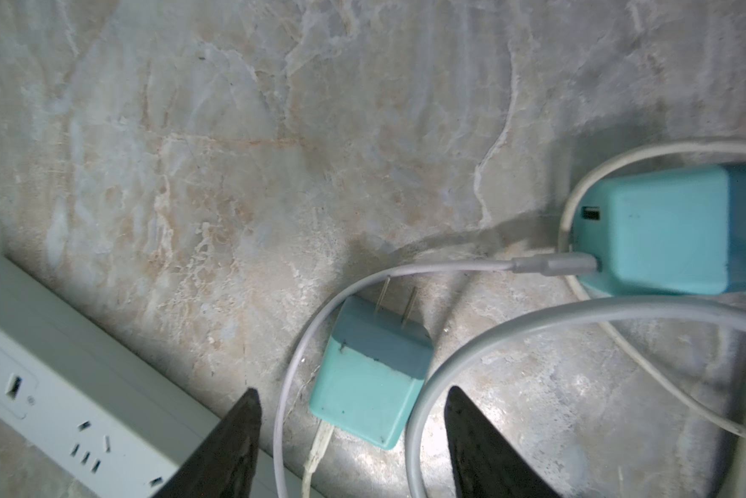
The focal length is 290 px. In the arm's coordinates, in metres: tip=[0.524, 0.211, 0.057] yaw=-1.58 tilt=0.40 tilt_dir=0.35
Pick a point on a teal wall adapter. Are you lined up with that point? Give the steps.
Teal wall adapter: at (377, 355)
Where the gripper would land: (357, 364)
Error right in the image ≈ 0.008 m
Error up in the image ≈ 0.004 m
Image right, in the arm's axes = (cos(yaw), sin(yaw)) = (cos(-1.58), sin(-1.58)) = (-0.009, -1.000)
Image up, in the arm's axes = (-sin(yaw), cos(yaw)) = (1.000, -0.009)
Move = error right × image right + error up × image up = 0.008 × (-0.009, -1.000) + 0.004 × (1.000, -0.009) = (0.004, -0.008) m
Target = tip + move = (0.524, 0.211) + (0.004, -0.008) = (0.528, 0.203) m
Length of the move = √(0.004² + (-0.008)²) = 0.009 m
Lined up (within 0.02 m)? 0.009 < 0.02, so yes
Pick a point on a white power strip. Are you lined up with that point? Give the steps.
White power strip: at (64, 384)
Where the gripper would land: (357, 364)
Error right in the image ≈ -0.141 m
Error up in the image ≈ -0.018 m
Image right, in the arm's axes = (cos(yaw), sin(yaw)) = (cos(-1.58), sin(-1.58)) = (-0.009, -1.000)
Image up, in the arm's axes = (-sin(yaw), cos(yaw)) = (1.000, -0.009)
Move = error right × image right + error up × image up = -0.141 × (-0.009, -1.000) + (-0.018) × (1.000, -0.009) = (-0.017, 0.141) m
Target = tip + move = (0.524, 0.211) + (-0.017, 0.141) = (0.507, 0.352) m
Length of the move = √((-0.017)² + 0.141²) = 0.142 m
Lined up (within 0.02 m)? 0.142 ≥ 0.02, so no
